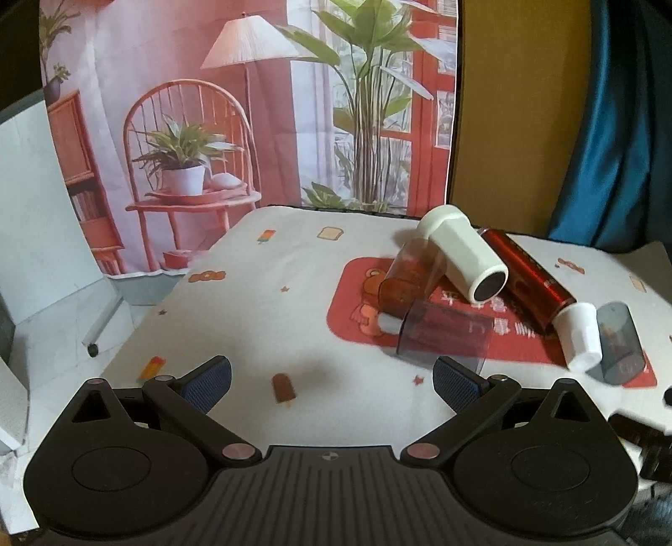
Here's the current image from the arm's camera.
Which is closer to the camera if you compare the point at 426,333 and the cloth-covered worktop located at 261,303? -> the point at 426,333
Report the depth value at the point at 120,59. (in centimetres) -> approximately 52.6 cm
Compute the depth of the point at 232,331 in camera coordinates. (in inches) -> approximately 14.6 in
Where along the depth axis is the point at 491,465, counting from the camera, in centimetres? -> approximately 5.1 cm
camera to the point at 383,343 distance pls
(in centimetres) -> approximately 35.3 cm
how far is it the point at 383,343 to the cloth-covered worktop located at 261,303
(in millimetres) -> approximately 170 mm
